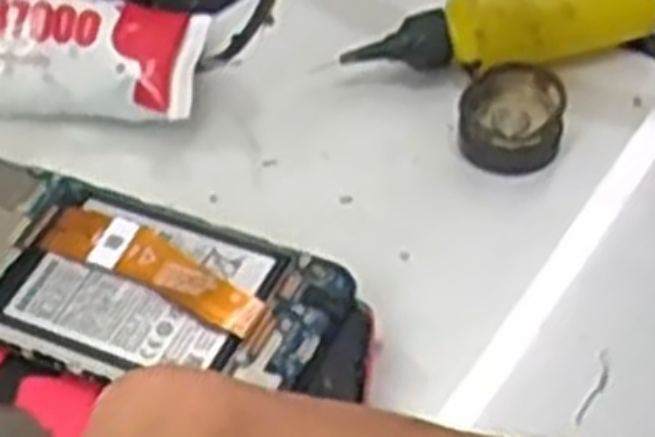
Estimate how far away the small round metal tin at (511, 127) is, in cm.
49.3
